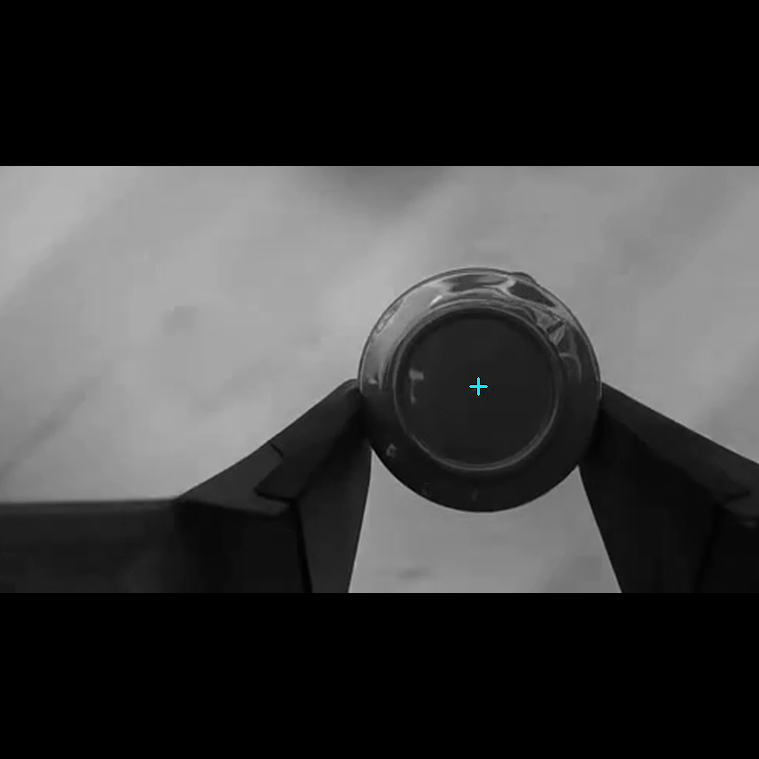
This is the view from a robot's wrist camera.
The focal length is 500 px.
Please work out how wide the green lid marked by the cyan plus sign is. 4.3 cm
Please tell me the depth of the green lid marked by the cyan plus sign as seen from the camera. 8.5 cm
